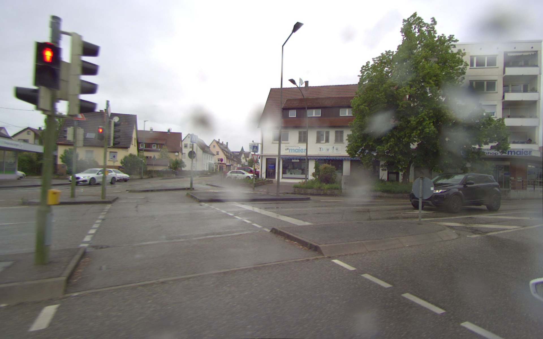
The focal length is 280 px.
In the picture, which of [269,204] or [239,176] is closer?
[269,204]

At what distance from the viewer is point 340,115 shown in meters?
33.1

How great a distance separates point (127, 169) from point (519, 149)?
45870 mm

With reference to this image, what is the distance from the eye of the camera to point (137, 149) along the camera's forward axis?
50.7m

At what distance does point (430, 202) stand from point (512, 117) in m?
29.3

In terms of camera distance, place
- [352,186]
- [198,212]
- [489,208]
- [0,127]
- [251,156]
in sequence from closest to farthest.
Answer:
[198,212] < [489,208] < [352,186] < [251,156] < [0,127]

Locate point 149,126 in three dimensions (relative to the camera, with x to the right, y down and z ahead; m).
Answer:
(-29.42, -10.28, 66.00)

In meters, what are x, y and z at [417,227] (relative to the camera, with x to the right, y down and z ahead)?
(3.50, 1.32, 6.78)

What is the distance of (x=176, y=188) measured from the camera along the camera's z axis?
1981 centimetres

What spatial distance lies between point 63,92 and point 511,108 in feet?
142

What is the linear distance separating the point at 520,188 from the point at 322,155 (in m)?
18.1

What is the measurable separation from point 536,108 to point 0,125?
118 m

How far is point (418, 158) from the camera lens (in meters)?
22.3

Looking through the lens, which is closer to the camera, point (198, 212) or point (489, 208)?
point (198, 212)

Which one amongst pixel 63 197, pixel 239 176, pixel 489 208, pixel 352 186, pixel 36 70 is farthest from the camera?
pixel 239 176

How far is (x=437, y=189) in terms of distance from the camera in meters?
11.4

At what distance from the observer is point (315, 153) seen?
33.1 metres

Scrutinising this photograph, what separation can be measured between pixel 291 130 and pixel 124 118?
2906 centimetres

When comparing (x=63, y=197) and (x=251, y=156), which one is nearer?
(x=63, y=197)

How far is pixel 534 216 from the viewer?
9.95 m

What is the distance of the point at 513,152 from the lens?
1036 inches

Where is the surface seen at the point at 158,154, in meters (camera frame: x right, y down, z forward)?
(-25.57, -3.76, 61.98)

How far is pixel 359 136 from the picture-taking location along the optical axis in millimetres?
23007
